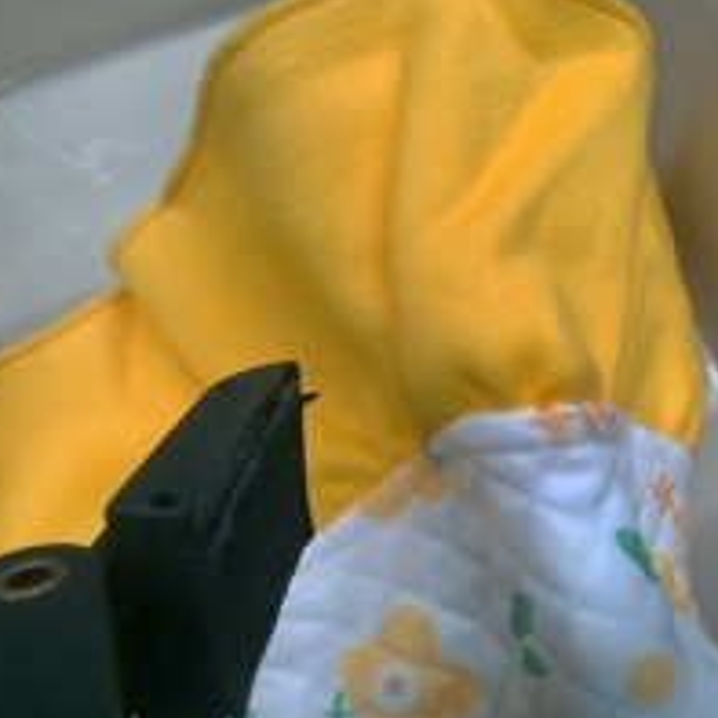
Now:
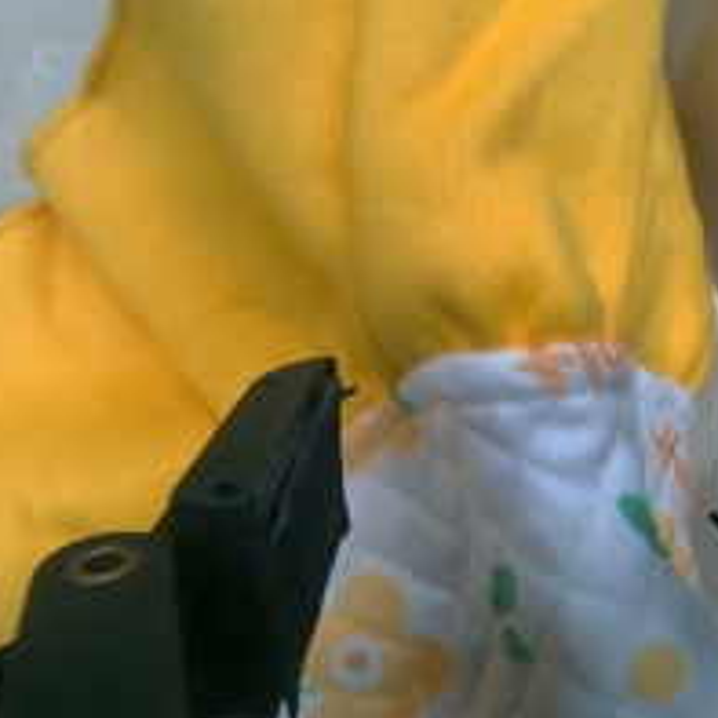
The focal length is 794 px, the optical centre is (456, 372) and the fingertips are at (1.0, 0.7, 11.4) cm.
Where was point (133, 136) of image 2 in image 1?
[202, 236]
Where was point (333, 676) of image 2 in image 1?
[373, 700]
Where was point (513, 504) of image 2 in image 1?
[527, 538]
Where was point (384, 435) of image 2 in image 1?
[417, 486]
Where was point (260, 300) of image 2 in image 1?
[311, 372]
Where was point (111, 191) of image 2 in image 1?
[183, 281]
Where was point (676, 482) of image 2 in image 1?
[672, 526]
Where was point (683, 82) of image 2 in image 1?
[671, 181]
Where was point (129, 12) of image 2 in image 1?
[204, 139]
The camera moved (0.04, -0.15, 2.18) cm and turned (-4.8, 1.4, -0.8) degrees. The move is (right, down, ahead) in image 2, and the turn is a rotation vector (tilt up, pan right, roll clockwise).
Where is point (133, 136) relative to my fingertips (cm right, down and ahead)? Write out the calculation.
Match in image 1: (202, 236)
Lens distortion: small
Corrected for the turn = (202, 236) rotated by (4.8, -1.4, 0.8) degrees = (178, 161)
Shift in x = 178 − 133 = 45 px
Pixels from centre = 178 − 456 = -278 px
Depth = (focal length × move right − pixels from centre × move ahead) / shift = (794 × 0.04 − (-278) × 2.18) / 45 = (31.76 − (-606.04)) / 45 = 637.8 / 45 = 14.2 cm
Right of the camera = (x − centre x) × depth / focal length = (133 − 456) × 14.2 / 794 = -5.8 cm
Down from the camera = (y − centre y) × depth / focal length = (136 − 372) × 14.2 / 794 = -4.2 cm
Offset = (right, down, depth) − fingertips = (-5.8, -4.2, 14.2) − (1.0, 0.7, 11.4) = (-6.8, -4.9, 2.8) cm
Between the fingers? no
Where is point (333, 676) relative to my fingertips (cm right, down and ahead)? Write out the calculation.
Match in image 1: (373, 700)
Lens distortion: small
Corrected for the turn = (373, 700) rotated by (4.8, -1.4, 0.8) degrees = (352, 624)
Shift in y = 624 − 676 = -52 px
Pixels from centre = 624 − 372 = 252 px
Depth = (focal length × move down − pixels from centre × move ahead) / shift = (794 × (-0.15) − 252 × 2.18) / (-52) = (-119.1 − 549.36) / (-52) = -668.46 / (-52) = 12.9 cm
Right of the camera = (x − centre x) × depth / focal length = (333 − 456) × 12.9 / 794 = -2.0 cm
Down from the camera = (y − centre y) × depth / focal length = (676 − 372) × 12.9 / 794 = 4.9 cm
Offset = (right, down, depth) − fingertips = (-2.0, 4.9, 12.9) − (1.0, 0.7, 11.4) = (-3.0, 4.2, 1.5) cm
Between the fingers? no
